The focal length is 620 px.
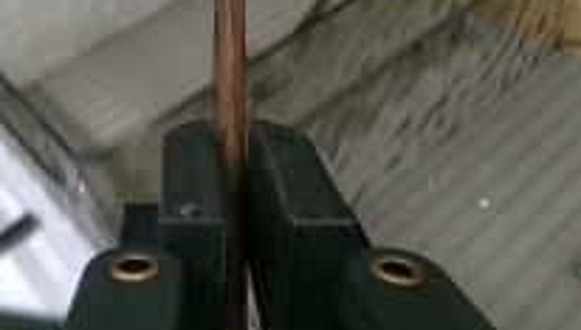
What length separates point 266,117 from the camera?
246 millimetres

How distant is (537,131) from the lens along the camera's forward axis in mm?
301

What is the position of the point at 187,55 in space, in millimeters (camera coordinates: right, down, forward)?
(-59, -63, 343)

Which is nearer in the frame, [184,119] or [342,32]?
[184,119]

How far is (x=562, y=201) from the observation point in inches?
10.81

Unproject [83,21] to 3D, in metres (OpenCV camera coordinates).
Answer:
(-0.119, -0.083, 0.336)

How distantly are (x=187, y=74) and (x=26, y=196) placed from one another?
0.357 feet

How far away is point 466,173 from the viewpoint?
0.933ft

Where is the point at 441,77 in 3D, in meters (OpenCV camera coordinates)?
(0.059, -0.036, 0.260)

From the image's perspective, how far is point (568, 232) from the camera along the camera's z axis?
265mm

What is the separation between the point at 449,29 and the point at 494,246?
8.6 centimetres

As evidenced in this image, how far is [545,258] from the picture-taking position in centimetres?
25.7

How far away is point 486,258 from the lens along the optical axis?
0.841 ft

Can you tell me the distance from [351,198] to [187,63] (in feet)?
0.43

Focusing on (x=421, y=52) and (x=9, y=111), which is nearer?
(x=421, y=52)

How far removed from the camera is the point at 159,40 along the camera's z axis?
1.155 feet

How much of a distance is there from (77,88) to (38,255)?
0.358ft

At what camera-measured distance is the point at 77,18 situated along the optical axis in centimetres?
33.2

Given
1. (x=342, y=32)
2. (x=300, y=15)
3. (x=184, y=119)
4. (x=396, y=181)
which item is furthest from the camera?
(x=300, y=15)

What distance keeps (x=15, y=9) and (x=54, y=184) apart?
0.380 ft

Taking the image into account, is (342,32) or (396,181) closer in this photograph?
(342,32)

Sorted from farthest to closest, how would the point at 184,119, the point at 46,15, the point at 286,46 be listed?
1. the point at 46,15
2. the point at 286,46
3. the point at 184,119
